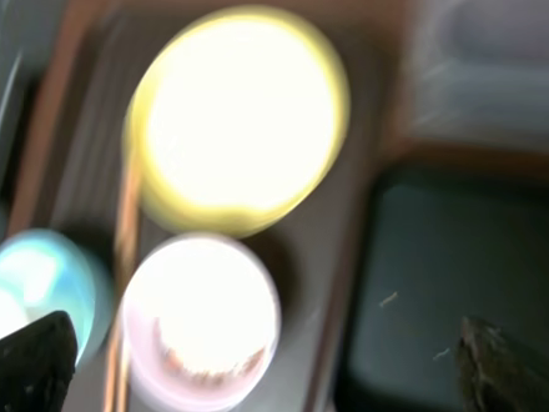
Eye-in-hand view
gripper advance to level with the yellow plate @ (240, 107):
28 cm
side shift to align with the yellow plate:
Left by 2 cm
